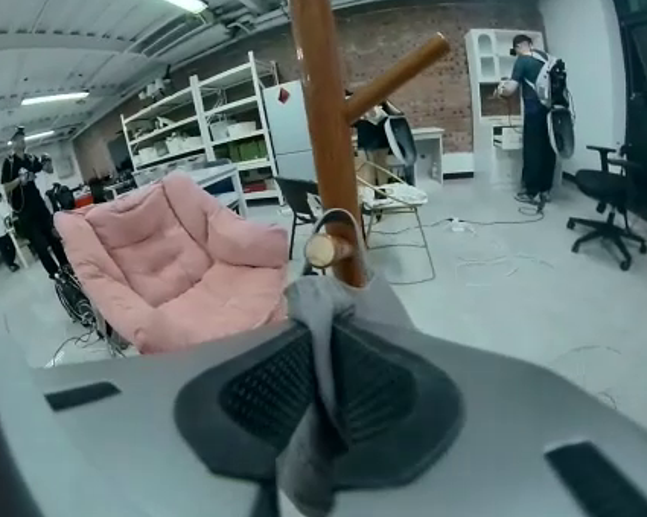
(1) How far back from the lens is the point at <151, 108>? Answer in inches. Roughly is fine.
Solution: 100 in
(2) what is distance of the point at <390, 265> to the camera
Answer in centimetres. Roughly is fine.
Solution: 146 cm
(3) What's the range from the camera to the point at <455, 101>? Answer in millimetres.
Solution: 2124 mm
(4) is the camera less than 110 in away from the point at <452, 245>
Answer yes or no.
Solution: yes
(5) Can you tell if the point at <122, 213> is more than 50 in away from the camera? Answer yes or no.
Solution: no
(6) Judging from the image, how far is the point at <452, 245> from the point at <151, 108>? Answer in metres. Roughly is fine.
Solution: 4.27 m
